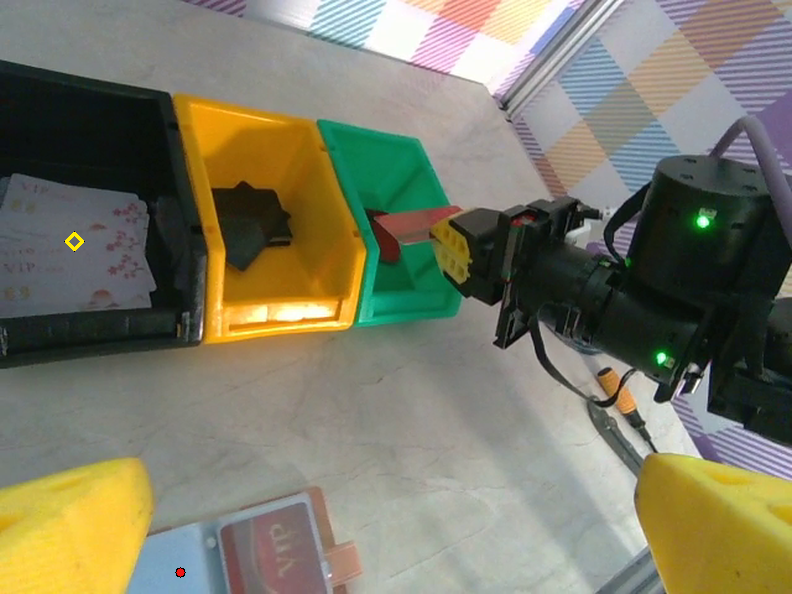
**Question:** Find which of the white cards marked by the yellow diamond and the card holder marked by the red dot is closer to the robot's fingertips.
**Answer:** The card holder is nearer.

